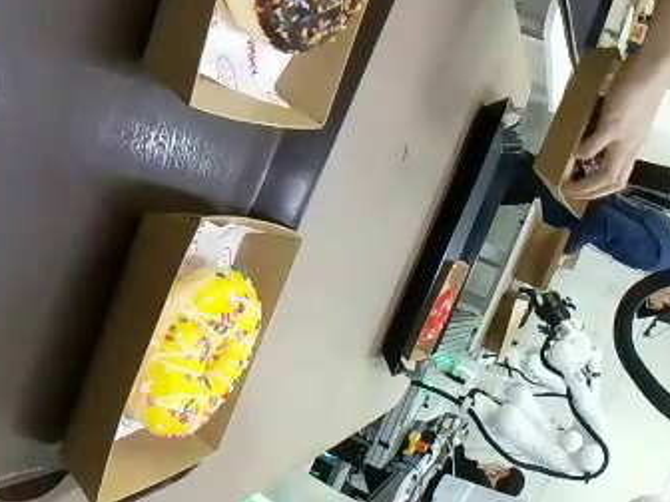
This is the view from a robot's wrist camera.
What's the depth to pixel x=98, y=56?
25.8 centimeters

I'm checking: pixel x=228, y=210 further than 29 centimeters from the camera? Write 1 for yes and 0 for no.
1

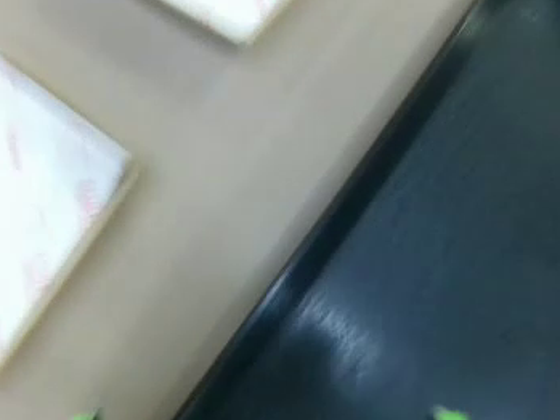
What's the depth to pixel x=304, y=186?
27.4 centimeters

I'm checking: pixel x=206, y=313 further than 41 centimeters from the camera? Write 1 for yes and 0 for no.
0

